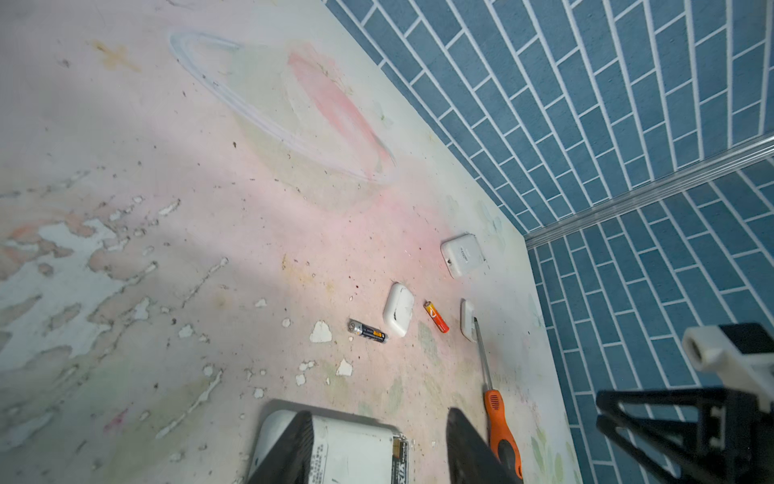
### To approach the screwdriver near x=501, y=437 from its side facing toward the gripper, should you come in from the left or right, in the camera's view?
left

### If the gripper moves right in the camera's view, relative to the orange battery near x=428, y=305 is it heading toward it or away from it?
toward it

